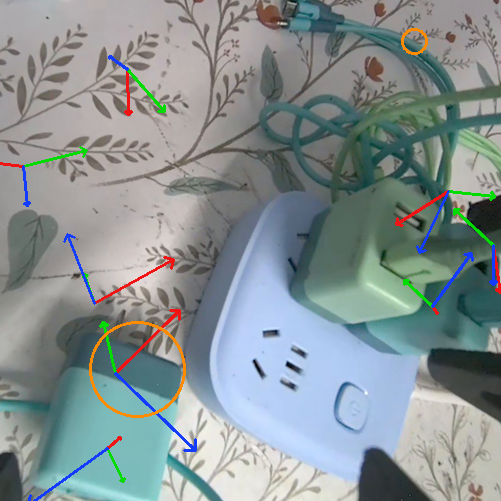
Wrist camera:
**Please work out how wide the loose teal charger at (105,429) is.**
I'd say 1.6 in.

